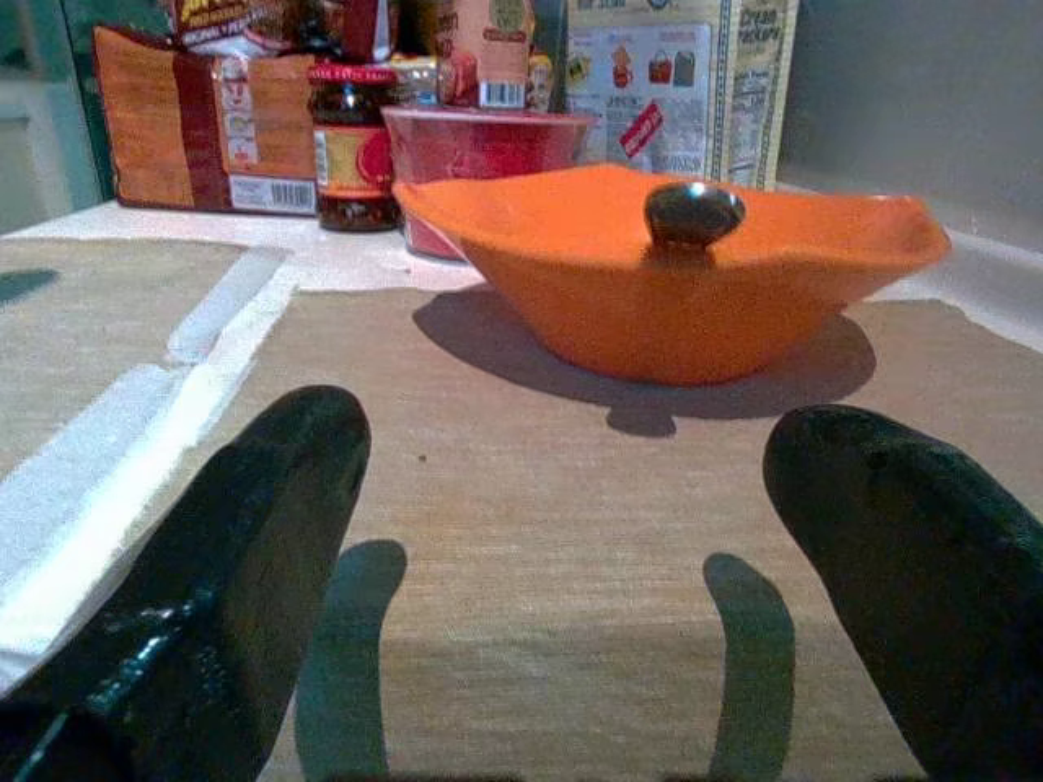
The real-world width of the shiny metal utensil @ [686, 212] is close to 2.0 cm.
